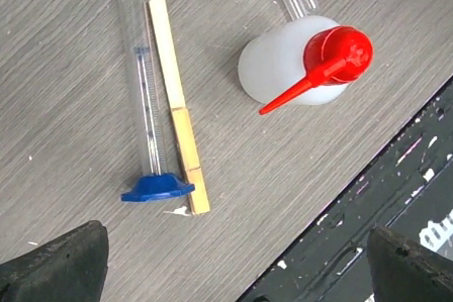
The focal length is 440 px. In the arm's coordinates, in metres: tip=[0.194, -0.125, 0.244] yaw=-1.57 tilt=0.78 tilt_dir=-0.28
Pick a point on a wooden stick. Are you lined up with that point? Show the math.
Wooden stick: at (177, 104)
Going straight down, the gripper lands at: (167, 164)
Offset right in the image ≈ 0.008 m
Offset up in the image ≈ 0.050 m
Image right, in the arm's axes = (cos(yaw), sin(yaw)) = (cos(-1.57), sin(-1.57)) = (0.001, -1.000)
Image up, in the arm's axes = (-sin(yaw), cos(yaw)) = (1.000, 0.001)
Move = offset right × image right + offset up × image up = 0.008 × (0.001, -1.000) + 0.050 × (1.000, 0.001) = (0.050, -0.008) m
Goal = tip + move = (0.194, -0.125) + (0.050, -0.008) = (0.244, -0.133) m
Distance to move = √(0.050² + (-0.008)²) = 0.051 m
Lined up (within 0.02 m)? 0.051 ≥ 0.02, so no
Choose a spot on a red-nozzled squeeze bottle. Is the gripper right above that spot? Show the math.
Red-nozzled squeeze bottle: at (290, 59)
Going straight down, the gripper lands at: (167, 164)
Offset right in the image ≈ 0.069 m
Offset up in the image ≈ 0.076 m
Image right, in the arm's axes = (cos(yaw), sin(yaw)) = (cos(-1.57), sin(-1.57)) = (0.001, -1.000)
Image up, in the arm's axes = (-sin(yaw), cos(yaw)) = (1.000, 0.001)
Move = offset right × image right + offset up × image up = 0.069 × (0.001, -1.000) + 0.076 × (1.000, 0.001) = (0.076, -0.069) m
Goal = tip + move = (0.194, -0.125) + (0.076, -0.069) = (0.270, -0.194) m
Distance to move = √(0.076² + (-0.069)²) = 0.103 m
Lined up (within 0.02 m)? 0.103 ≥ 0.02, so no
